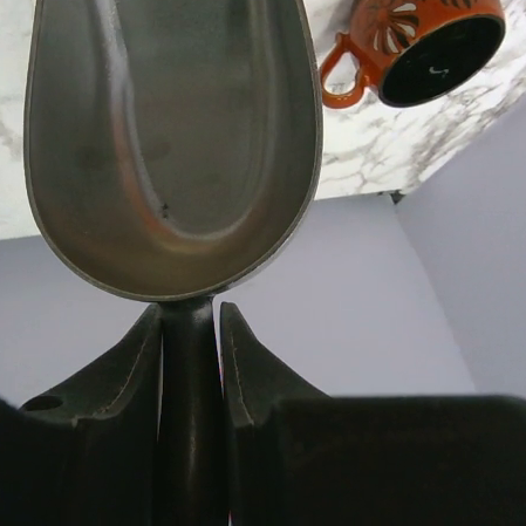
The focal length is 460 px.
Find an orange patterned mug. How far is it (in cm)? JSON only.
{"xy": [415, 28], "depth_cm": 24.2}
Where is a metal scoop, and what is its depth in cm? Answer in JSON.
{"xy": [176, 117], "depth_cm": 14.8}
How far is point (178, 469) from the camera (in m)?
0.093
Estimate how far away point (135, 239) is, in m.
0.138
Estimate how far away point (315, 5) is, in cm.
27.9
